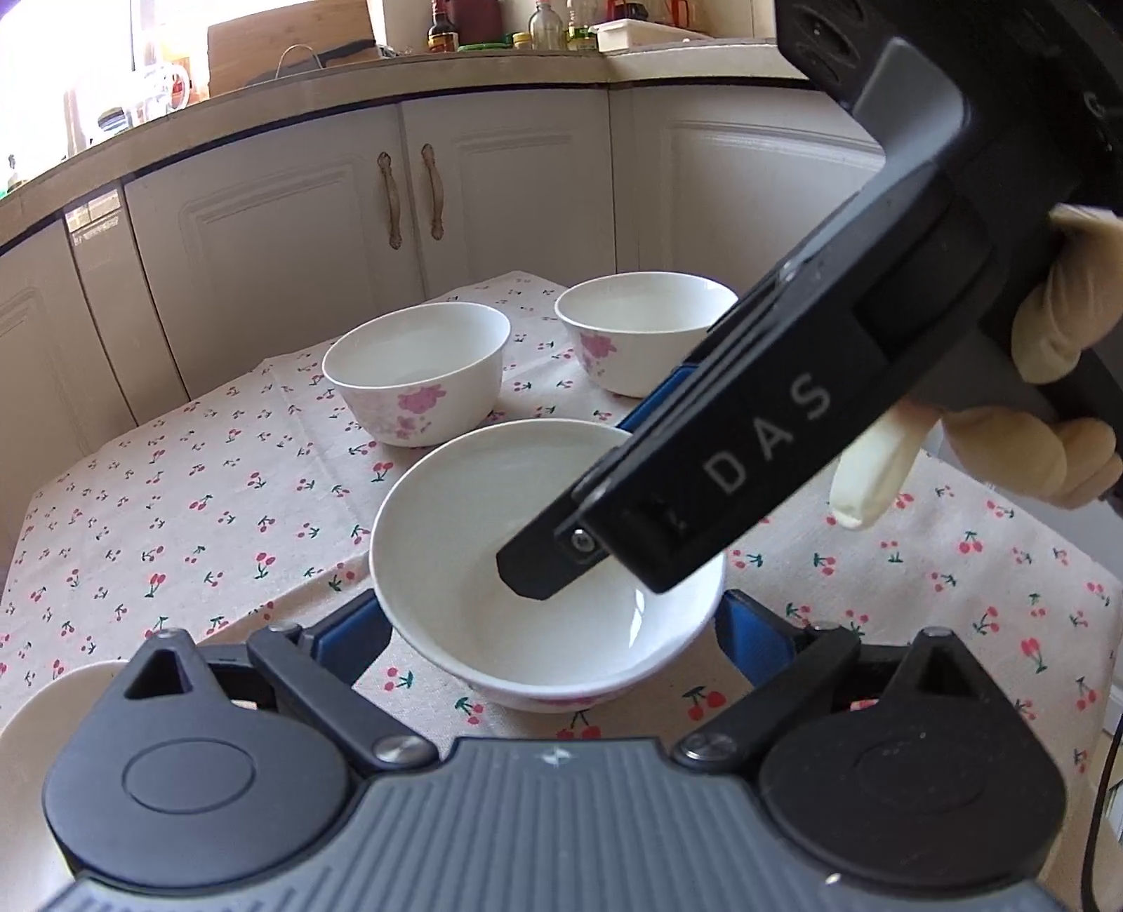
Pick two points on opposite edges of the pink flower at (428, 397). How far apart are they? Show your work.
Real size ≈ 2.4 cm
Edge pixels: (400, 408), (445, 392)
Size in pixels = √((445 - 400)² + (408 - 392)²) = 48 px
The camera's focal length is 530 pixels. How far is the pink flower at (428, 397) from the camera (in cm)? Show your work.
Depth = focal length · real size / size in pixels = 530 · 2.4 / 48 = 26.5 cm
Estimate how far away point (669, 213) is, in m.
0.77
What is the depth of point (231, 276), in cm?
54.2
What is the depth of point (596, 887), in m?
0.04
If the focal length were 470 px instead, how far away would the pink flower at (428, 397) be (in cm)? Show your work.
Depth = focal length · real size / size in pixels = 470 · 2.4 / 48 = 23.5 cm
